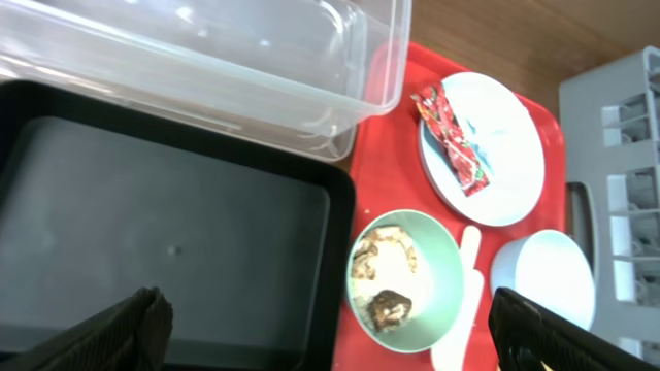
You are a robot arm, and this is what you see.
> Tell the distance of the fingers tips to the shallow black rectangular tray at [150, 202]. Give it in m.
0.224 meters
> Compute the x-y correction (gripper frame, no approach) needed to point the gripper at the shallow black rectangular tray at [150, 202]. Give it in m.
0.144 meters to the left, 0.056 meters down
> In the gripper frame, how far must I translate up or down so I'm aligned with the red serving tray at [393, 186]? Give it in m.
0.082 meters down
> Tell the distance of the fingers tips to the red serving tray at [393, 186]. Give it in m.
0.268 meters
